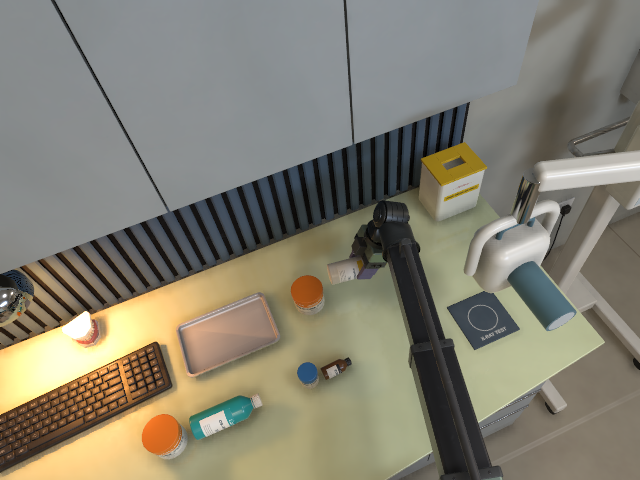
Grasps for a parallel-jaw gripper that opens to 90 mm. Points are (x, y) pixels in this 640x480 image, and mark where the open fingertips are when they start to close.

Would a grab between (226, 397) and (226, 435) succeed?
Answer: Yes

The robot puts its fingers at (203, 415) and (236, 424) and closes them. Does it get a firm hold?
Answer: No

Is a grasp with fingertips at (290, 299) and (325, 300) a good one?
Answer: Yes

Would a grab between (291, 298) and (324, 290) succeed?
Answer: Yes

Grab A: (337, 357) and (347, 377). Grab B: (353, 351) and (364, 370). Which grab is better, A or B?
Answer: A

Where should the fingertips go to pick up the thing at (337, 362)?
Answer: [[332, 360], [342, 380]]

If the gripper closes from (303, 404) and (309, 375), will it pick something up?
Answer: No

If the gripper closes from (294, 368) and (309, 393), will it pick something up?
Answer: Yes

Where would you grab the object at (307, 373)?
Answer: [[295, 381], [322, 372]]

